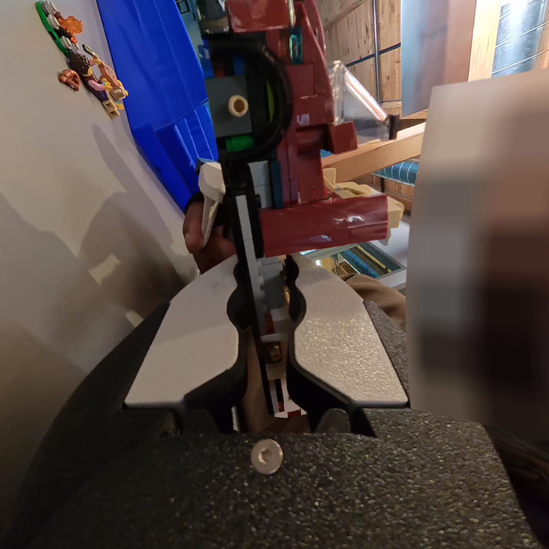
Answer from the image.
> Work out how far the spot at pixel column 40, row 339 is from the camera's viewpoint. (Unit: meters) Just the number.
0.092
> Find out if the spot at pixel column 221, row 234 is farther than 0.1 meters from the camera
yes
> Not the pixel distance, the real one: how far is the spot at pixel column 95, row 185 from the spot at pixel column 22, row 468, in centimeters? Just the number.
16.0
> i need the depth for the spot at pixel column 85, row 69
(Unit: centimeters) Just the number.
20.3
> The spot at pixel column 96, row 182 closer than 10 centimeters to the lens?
no
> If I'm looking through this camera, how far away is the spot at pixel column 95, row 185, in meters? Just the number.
0.173
